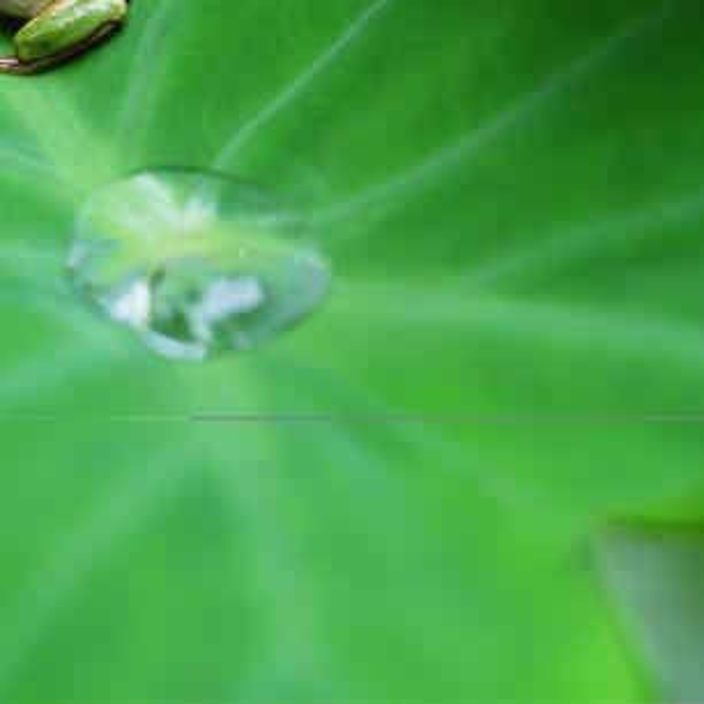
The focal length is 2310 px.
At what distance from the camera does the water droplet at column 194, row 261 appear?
23.1 centimetres
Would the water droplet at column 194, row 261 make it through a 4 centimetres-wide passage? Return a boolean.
true
